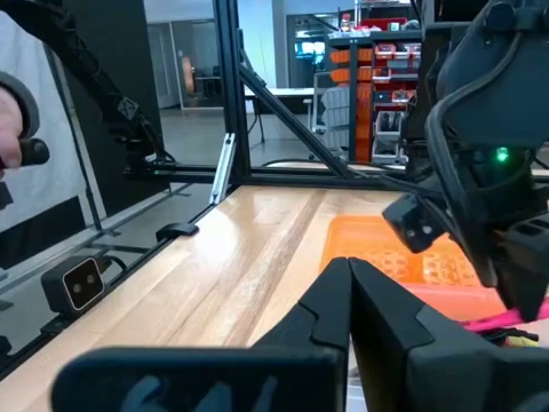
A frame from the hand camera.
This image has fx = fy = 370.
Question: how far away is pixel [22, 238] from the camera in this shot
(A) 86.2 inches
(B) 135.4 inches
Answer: A

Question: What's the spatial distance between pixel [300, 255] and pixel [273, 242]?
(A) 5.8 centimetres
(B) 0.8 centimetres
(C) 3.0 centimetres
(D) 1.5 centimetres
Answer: A

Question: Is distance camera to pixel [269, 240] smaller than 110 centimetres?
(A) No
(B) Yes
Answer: B

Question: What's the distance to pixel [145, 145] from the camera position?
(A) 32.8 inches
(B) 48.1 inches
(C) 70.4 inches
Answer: A

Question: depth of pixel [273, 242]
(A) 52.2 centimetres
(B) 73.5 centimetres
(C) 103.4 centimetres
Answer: A

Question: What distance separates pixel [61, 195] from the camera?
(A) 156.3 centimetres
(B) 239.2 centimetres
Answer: B

